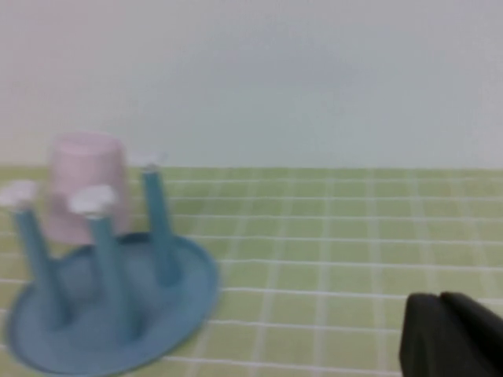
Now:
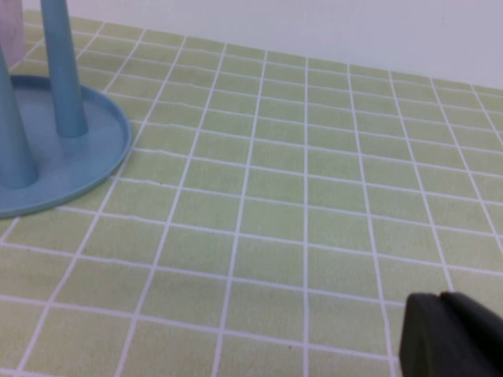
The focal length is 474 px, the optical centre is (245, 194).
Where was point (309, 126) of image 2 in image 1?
[377, 242]
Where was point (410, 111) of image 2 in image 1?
[478, 211]
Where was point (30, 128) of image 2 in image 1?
[136, 281]
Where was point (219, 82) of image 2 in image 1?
[290, 208]
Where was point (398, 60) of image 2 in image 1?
[459, 159]
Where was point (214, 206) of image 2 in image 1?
[295, 340]
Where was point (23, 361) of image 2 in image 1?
out of view
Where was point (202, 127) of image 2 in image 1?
[278, 258]
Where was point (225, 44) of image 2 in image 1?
[292, 169]
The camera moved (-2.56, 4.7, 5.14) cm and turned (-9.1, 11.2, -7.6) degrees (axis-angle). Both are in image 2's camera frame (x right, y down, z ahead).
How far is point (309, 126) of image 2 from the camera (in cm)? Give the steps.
In image 1: (377, 242)
Lens distortion: small
Corrected for the turn = (377, 242) rotated by (9.1, -11.2, 7.6) degrees = (279, 177)
Shift in y = 177 − 126 = 51 px
Pixels from centre = 177 − 194 = -17 px
Depth = (focal length × move down − pixels from centre × move ahead) ÷ shift = (474 × 4.7 − (-17) × 5.14) ÷ 51 = (2227.8 − (-87.38)) ÷ 51 = 2315.18 ÷ 51 = 45.4 cm
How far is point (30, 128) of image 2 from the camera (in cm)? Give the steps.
In image 1: (136, 281)
Lens distortion: small
Corrected for the turn = (136, 281) rotated by (9.1, -11.2, 7.6) degrees = (29, 186)
Shift in y = 186 − 128 = 58 px
Pixels from centre = 186 − 194 = -8 px
Depth = (focal length × move down − pixels from centre × move ahead) ÷ shift = (474 × 4.7 − (-8) × 5.14) ÷ 58 = (2227.8 − (-41.12)) ÷ 58 = 2268.92 ÷ 58 = 39.1 cm
